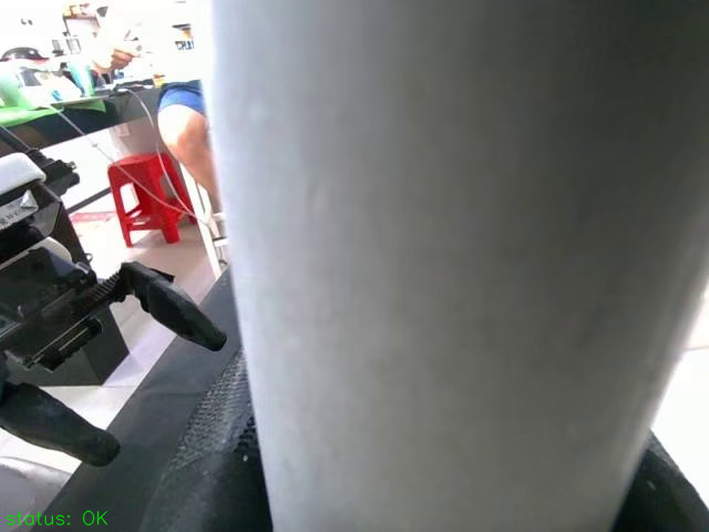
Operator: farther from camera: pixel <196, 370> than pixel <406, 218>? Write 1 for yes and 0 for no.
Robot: 1
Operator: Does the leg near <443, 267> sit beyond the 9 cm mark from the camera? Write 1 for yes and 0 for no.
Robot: 0
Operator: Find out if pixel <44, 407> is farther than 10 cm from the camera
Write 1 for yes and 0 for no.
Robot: 1
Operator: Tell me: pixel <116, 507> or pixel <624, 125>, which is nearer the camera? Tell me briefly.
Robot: I'd say pixel <624, 125>.
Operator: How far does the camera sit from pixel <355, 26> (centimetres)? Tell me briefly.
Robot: Close to 4.1 cm.
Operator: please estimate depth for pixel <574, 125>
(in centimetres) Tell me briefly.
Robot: Looks like 4.2 cm.
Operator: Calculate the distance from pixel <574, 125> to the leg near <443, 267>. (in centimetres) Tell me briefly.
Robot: The distance is about 1.8 cm.
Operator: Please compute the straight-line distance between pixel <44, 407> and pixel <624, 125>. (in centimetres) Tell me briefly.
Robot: It's about 27.1 cm.
